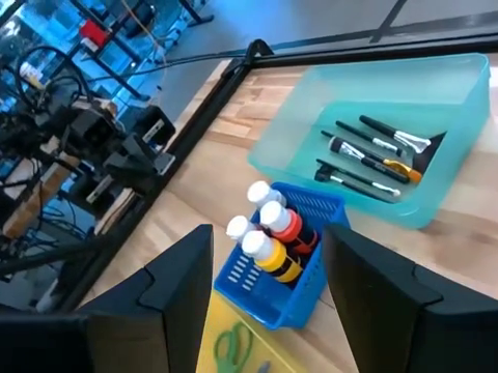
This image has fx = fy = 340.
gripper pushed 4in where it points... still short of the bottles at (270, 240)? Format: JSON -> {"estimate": true}
